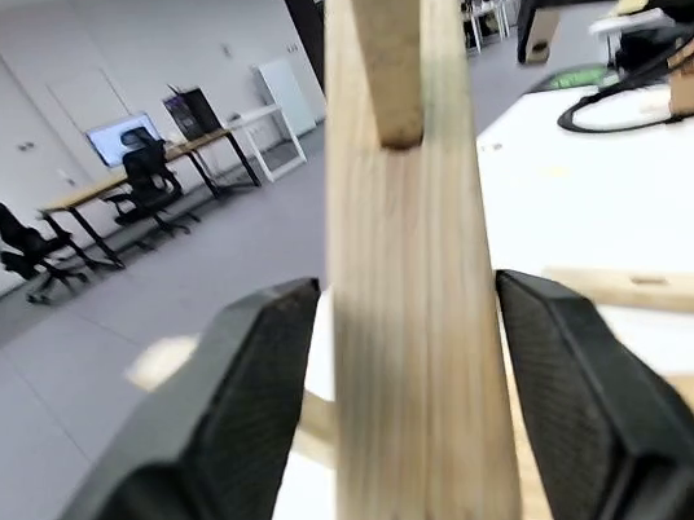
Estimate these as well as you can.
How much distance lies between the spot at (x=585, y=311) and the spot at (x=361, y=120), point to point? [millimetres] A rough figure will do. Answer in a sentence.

The spot at (x=585, y=311) and the spot at (x=361, y=120) sit about 79 millimetres from each other.

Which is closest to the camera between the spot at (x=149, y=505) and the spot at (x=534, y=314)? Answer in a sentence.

Comparing the spot at (x=149, y=505) and the spot at (x=534, y=314), the smaller distance from the camera belongs to the spot at (x=149, y=505).

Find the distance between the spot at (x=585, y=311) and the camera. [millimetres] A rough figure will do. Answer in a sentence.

The distance from the camera to the spot at (x=585, y=311) is 68 millimetres.

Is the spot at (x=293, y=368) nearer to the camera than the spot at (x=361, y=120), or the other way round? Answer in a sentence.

Looking at the spot at (x=361, y=120) and the spot at (x=293, y=368), the camera sits closer to the spot at (x=293, y=368).

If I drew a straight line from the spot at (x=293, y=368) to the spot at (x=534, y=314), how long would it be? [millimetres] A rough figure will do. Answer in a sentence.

Measured point to point, the spot at (x=293, y=368) and the spot at (x=534, y=314) are 51 millimetres apart.

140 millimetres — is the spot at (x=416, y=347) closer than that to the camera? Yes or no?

yes

